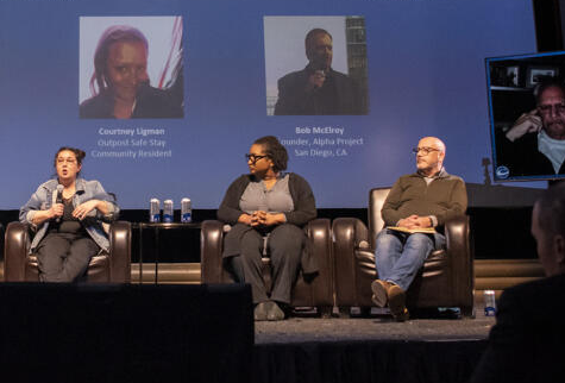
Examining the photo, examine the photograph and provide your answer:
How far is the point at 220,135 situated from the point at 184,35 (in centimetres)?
70

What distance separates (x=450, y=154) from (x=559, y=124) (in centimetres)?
155

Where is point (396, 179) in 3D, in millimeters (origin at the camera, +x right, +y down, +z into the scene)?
(725, -86, 5741)

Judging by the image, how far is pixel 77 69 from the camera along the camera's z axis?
557cm

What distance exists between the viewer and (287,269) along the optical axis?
4820 mm

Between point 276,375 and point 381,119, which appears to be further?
point 381,119

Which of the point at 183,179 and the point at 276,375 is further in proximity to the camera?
the point at 183,179

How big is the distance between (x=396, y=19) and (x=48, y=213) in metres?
2.63

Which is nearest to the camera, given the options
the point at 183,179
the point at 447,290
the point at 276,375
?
the point at 276,375

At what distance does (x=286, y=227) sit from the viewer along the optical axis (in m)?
4.92

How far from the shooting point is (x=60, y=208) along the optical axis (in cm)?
484

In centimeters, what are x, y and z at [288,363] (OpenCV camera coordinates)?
(1, 48, 252)

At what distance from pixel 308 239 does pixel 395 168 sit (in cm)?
117

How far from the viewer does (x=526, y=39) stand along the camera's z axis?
5994mm

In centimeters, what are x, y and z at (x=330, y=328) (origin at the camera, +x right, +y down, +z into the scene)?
(20, 58, 386)

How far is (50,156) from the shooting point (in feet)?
18.2

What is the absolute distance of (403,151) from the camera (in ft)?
19.1

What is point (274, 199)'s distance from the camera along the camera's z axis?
5.15 m

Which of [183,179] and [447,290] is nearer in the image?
[447,290]

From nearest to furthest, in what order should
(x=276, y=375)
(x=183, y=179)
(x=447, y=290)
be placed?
(x=276, y=375)
(x=447, y=290)
(x=183, y=179)

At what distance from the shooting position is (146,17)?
5.62 metres

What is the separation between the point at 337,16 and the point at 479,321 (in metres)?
2.29

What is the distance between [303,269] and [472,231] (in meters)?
1.61
